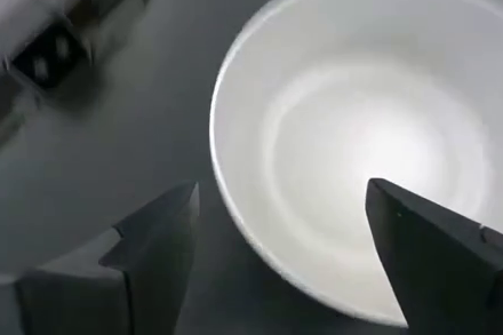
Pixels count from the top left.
Q1. How far is the white bowl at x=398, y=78 from the fingertips, broken down into sideways, up-down and forward-back?
A1. 7.8 centimeters right; 0.8 centimeters up; 11.9 centimeters forward

